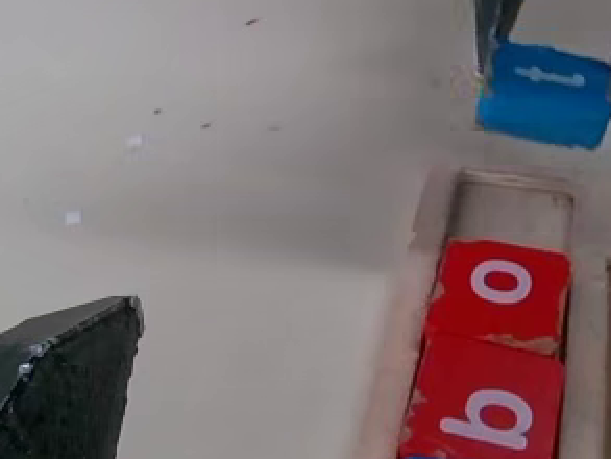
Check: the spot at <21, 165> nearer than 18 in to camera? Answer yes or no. yes
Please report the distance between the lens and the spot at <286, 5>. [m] 0.296 m
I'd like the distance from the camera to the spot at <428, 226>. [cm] 21.5 cm
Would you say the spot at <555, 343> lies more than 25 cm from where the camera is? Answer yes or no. no
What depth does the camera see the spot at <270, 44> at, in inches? 11.0 in
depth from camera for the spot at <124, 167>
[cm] 23.8 cm
